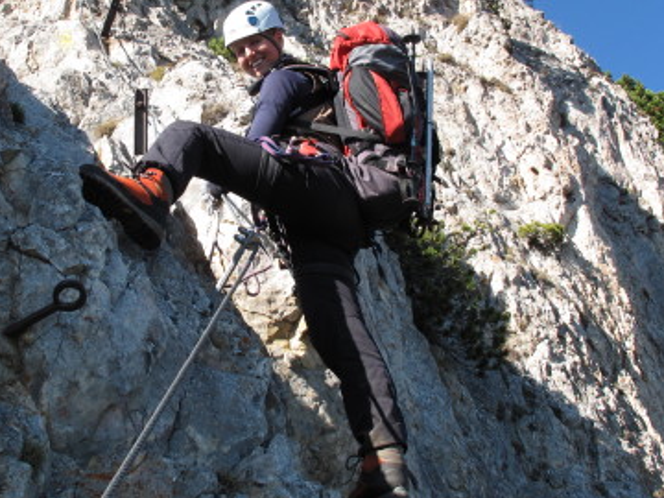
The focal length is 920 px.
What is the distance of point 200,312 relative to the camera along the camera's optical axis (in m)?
7.71

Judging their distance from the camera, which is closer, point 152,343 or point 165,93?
point 152,343

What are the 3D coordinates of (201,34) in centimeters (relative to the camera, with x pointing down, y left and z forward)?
(-379, 229, 1597)

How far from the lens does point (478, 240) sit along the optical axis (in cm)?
1519

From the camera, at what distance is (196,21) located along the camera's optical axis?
16.1 meters

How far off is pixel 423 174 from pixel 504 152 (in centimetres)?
1193

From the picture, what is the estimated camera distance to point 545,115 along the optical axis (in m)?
19.6

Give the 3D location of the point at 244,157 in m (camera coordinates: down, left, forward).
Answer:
(-0.65, 0.62, 6.47)

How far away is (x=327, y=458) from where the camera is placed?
7827 mm

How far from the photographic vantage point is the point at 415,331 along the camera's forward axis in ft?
39.2

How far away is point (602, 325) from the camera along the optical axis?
16007 mm

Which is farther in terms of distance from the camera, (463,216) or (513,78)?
(513,78)

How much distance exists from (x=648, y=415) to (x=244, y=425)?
10.0m

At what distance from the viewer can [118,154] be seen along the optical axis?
8.85 m

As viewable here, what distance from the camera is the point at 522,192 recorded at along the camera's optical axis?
1795 cm

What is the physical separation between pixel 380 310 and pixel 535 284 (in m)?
5.40

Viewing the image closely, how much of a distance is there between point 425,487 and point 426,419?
129 cm

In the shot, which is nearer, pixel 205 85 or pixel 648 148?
pixel 205 85

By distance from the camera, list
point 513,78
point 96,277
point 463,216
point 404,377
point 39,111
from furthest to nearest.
point 513,78, point 463,216, point 404,377, point 39,111, point 96,277

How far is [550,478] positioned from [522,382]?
5.01 feet

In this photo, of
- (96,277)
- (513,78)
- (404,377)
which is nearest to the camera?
(96,277)

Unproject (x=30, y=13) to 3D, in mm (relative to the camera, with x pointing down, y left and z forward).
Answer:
(-3260, 4181, 12372)

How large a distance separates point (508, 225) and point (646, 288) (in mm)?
5005
